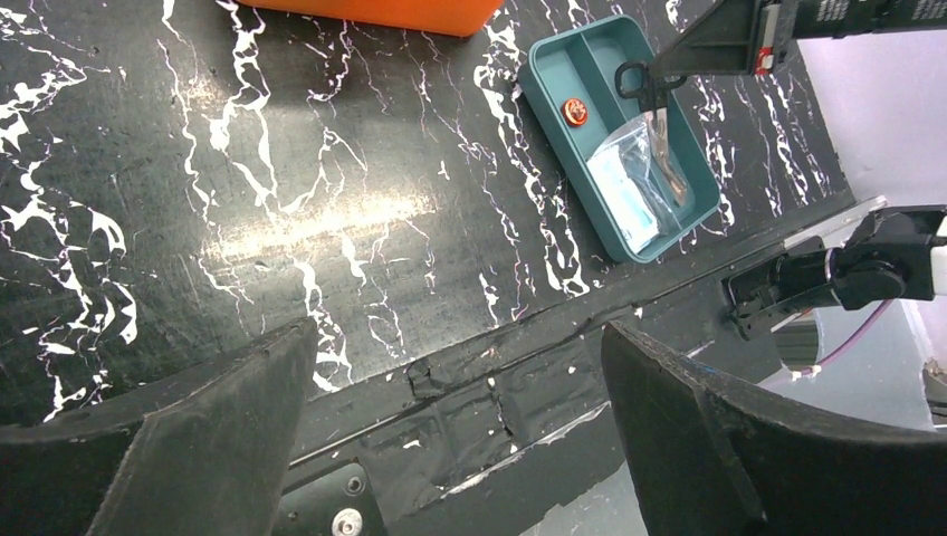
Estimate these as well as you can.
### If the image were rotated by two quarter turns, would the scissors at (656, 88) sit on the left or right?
left

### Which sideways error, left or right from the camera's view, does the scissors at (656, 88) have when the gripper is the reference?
right

